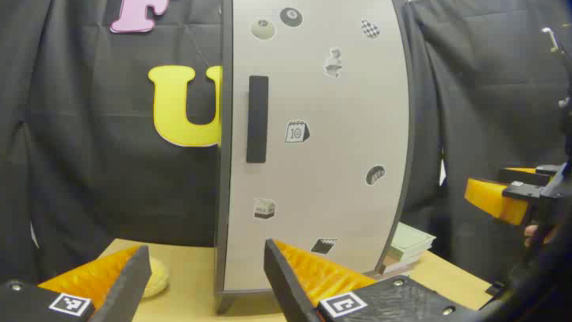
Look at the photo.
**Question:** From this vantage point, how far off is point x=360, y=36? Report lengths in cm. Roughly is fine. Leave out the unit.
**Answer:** 43

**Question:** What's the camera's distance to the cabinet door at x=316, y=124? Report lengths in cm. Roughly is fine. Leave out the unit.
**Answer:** 43

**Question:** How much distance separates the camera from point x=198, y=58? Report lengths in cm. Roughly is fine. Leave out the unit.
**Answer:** 83

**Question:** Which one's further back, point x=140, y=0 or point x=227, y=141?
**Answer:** point x=140, y=0

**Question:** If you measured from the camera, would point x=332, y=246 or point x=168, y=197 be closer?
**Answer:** point x=332, y=246

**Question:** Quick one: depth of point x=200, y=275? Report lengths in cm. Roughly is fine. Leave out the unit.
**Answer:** 72

